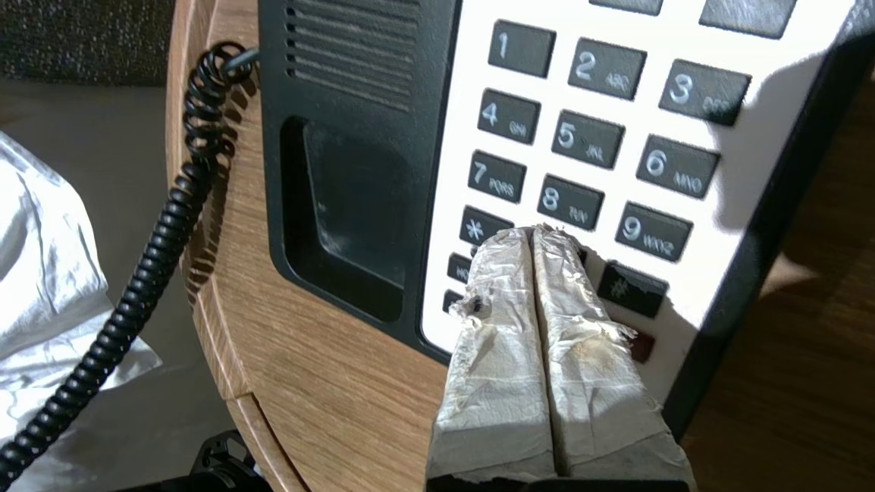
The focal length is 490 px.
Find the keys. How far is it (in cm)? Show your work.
Location: (592, 141)
Opposite edges: (555, 130), (618, 148)
Apparent size = √((618 - 555)² + (148 - 130)²) = 66 px
Actual size ≈ 1.4 cm
Depth = focal length · actual size / apparent size = 490 · 1.4 / 66 = 10.4 cm
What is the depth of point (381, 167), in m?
0.143
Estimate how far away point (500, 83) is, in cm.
11.0
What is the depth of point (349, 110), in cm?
13.3
